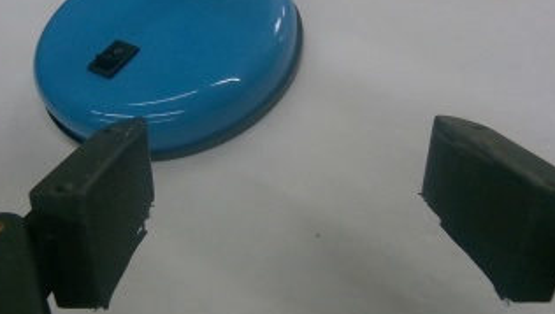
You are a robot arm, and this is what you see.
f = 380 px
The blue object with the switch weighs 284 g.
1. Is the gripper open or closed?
The gripper is open.
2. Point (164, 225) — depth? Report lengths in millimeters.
About 154 mm
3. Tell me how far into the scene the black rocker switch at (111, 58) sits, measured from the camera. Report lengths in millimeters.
About 173 mm
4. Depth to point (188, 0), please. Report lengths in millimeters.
About 191 mm
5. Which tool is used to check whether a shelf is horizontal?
A spirit level
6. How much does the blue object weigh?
284 g
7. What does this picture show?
It shows a robot gripper's two dark fingers above a pale surface, near a glossy blue round base with a switch on it.
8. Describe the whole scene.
A shiny blue rounded object with a black rocker switch sits on a plain whitish surface, partly cut off by the top of the picture. Two dark gripper fingers reach in from the lower left and the right, with empty space between them. The rest of the surface is mostly bare.
